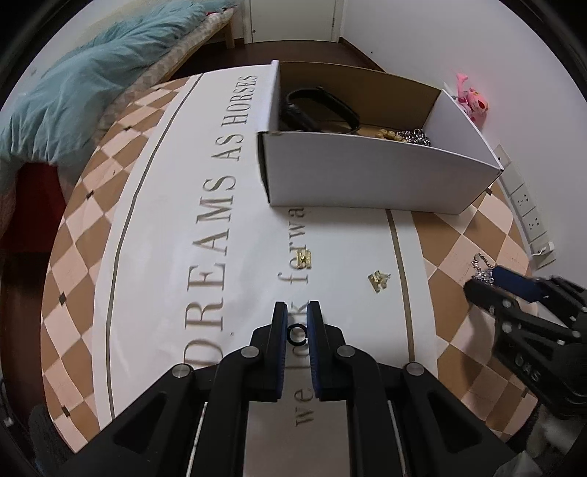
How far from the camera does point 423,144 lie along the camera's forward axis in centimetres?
19.5

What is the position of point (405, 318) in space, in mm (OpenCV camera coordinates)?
(76, 47, 137)

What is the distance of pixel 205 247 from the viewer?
152 millimetres

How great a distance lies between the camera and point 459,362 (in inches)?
4.77

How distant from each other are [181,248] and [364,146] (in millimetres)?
140

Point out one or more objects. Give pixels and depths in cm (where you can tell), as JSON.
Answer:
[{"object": "teal blanket", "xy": [73, 73]}, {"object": "white cardboard box", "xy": [367, 176], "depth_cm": 13.4}, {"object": "silver chain", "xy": [416, 137]}, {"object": "small black ring", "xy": [296, 335]}, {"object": "black band", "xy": [319, 106]}]

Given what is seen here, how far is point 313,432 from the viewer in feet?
0.348

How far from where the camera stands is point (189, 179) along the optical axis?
6.99 inches

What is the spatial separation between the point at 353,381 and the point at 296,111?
0.187m

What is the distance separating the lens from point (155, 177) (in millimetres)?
179

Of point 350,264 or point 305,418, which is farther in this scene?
point 350,264

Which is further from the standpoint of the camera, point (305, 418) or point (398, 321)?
point (398, 321)

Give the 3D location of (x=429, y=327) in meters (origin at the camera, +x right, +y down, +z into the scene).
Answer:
(0.096, 0.056, 0.134)

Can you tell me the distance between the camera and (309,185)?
0.143m

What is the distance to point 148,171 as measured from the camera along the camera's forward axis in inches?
7.17

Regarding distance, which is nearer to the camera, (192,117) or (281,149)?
(281,149)

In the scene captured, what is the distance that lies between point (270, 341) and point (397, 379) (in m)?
0.053

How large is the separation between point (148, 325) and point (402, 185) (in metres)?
0.204
